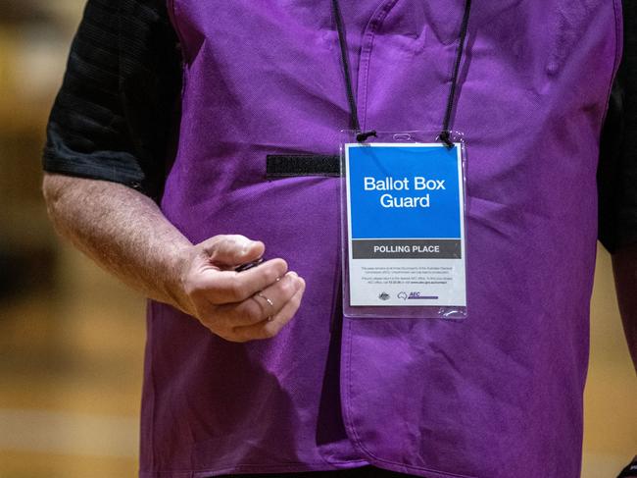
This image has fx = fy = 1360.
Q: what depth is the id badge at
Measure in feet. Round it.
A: 4 feet.
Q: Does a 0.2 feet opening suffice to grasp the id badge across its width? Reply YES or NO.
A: NO.
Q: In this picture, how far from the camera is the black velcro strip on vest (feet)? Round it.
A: 4 feet.
